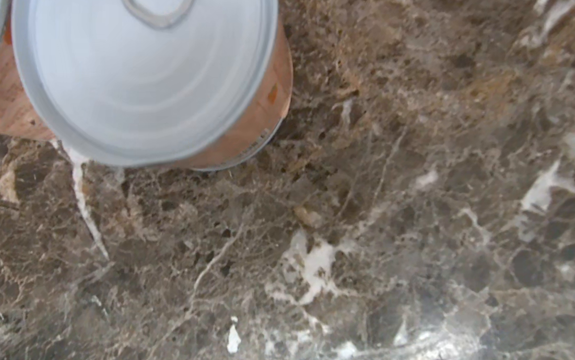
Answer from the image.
| the surface at (429, 334) observed depth | 6in |
| the surface at (97, 105) distance from lens | 4in |
| depth order the surface at (232, 104) vs the surface at (56, 189) - farther | the surface at (56, 189) |
| camera depth of the surface at (294, 71) | 6in |
| the surface at (297, 2) z-depth | 6in |
| the surface at (156, 179) distance to camera | 6in |
| 3D distance between the surface at (56, 189) and the surface at (429, 334) | 7in |
